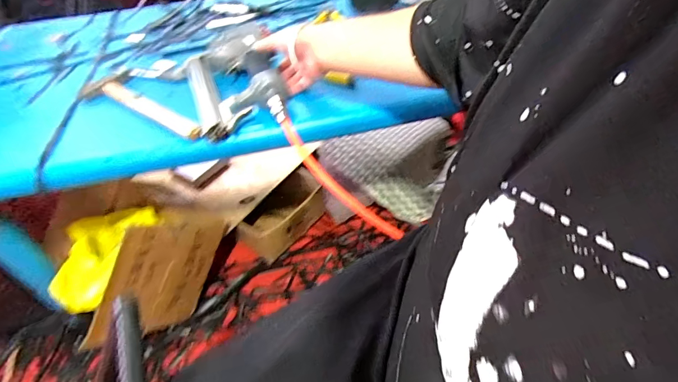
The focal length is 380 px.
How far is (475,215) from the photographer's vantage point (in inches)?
7.45

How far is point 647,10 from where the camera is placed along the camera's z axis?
0.480 ft

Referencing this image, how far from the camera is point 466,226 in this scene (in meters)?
0.19

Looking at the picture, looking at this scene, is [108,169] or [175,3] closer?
[108,169]

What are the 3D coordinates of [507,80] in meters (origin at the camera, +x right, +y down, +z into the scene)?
(0.096, -0.063, 0.217)

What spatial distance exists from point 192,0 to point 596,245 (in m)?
1.03

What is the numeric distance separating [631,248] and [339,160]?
0.92m

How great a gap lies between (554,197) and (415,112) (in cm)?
44.7

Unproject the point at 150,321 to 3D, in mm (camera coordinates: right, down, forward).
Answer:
(-387, 268, 786)

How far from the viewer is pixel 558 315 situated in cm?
15.1

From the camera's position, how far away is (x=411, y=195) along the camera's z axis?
1064 mm

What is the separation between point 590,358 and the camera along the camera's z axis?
0.14 m

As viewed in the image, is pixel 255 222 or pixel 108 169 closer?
pixel 108 169

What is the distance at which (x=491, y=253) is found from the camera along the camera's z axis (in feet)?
0.58

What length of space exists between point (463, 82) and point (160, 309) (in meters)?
0.74

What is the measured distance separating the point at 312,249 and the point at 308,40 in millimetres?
620

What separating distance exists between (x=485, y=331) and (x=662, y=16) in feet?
0.47

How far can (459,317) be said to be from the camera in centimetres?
18.9

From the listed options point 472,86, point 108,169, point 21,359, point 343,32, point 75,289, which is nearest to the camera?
point 472,86

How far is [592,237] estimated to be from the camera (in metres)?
0.15

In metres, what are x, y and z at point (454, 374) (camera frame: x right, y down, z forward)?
(0.059, 0.094, 0.196)

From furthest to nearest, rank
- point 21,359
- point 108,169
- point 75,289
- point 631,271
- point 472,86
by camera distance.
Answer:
point 21,359 → point 75,289 → point 108,169 → point 472,86 → point 631,271

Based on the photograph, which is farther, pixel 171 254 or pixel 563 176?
pixel 171 254
